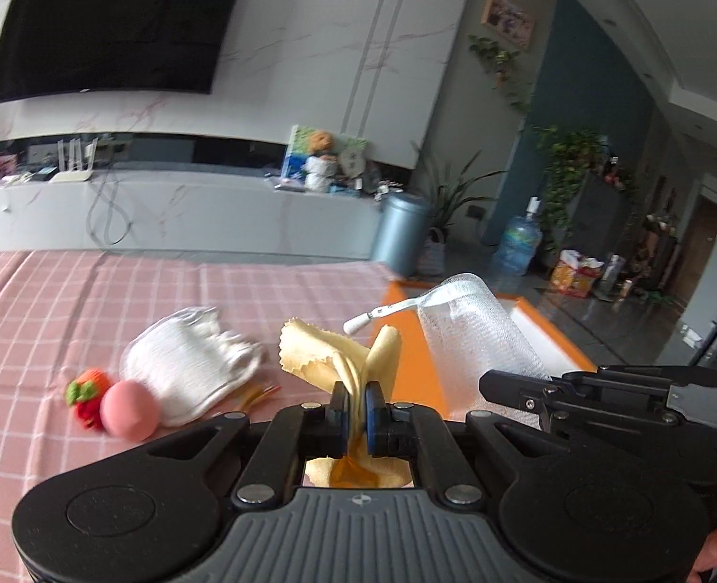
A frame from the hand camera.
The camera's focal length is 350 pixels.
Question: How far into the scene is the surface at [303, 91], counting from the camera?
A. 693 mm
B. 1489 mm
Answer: B

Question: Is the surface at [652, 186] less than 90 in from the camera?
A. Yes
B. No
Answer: B

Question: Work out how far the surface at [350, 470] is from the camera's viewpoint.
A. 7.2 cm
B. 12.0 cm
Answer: B

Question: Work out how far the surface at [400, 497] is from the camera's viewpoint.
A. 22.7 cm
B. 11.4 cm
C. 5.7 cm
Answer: C

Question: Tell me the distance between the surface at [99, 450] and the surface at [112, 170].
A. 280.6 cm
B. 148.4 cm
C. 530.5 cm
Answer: B

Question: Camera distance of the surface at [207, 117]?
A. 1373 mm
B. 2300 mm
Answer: A

